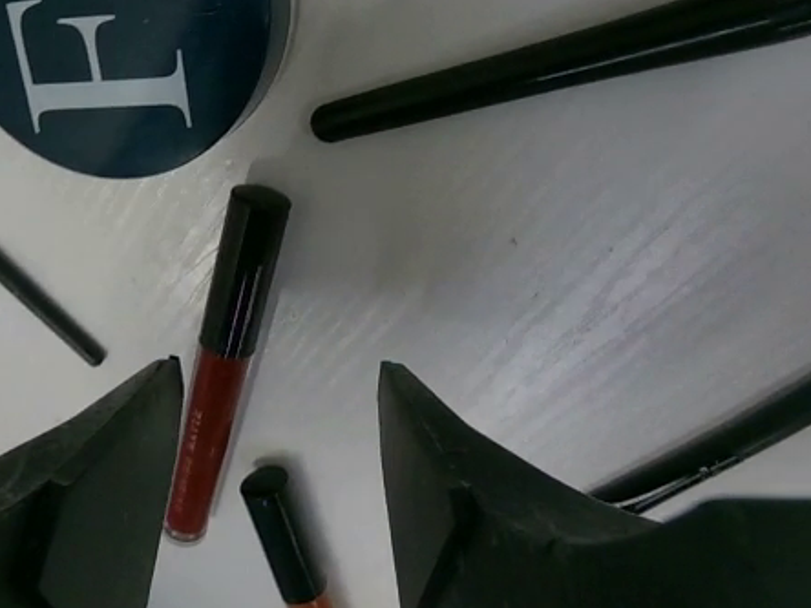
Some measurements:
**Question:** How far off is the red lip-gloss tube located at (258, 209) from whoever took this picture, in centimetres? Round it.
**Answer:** 15 centimetres

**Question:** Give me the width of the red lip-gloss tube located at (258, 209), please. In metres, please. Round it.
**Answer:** 0.01 metres

